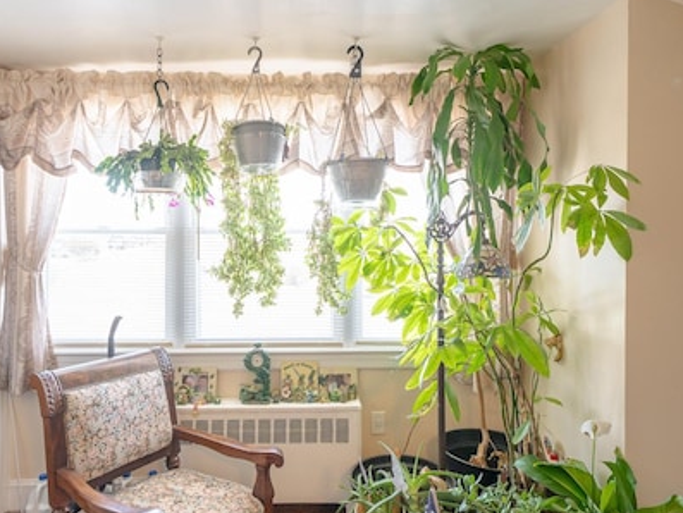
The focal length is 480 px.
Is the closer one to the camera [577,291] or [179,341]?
[577,291]

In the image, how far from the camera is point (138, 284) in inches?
104

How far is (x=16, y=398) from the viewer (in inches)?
94.4

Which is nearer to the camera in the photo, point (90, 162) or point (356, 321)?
point (90, 162)

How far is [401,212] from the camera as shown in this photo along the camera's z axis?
263cm

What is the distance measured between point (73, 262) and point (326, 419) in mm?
1644

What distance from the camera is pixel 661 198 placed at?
5.90 feet

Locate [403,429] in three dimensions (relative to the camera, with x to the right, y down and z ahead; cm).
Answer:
(33, 96, 265)

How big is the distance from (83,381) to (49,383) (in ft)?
0.51

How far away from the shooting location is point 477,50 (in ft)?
7.40

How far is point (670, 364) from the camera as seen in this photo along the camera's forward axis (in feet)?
5.89

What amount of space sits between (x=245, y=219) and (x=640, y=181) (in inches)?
64.4

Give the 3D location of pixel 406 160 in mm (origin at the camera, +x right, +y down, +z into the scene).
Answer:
(318, -477, 2405)

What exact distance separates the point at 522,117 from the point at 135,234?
216 cm

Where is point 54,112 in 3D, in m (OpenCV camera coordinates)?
(-1.43, -0.71, 2.27)

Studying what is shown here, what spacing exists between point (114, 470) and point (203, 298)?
3.26 feet

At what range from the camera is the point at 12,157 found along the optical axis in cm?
225

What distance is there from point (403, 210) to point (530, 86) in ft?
2.78

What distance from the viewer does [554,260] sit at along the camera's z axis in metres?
2.31

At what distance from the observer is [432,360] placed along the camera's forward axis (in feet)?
6.41

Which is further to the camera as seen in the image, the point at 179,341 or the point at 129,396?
the point at 179,341
